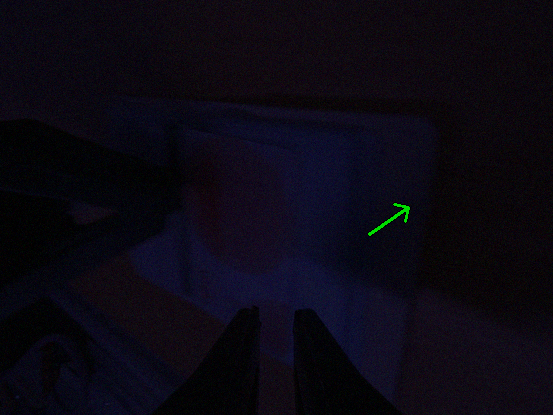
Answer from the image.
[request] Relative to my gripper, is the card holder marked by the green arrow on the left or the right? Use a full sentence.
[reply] To reach the card holder marked by the green arrow, the hand has to go right.
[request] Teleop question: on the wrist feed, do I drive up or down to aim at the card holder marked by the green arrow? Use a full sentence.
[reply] Aiming the end effector at the card holder marked by the green arrow requires, in the camera image, a move up.
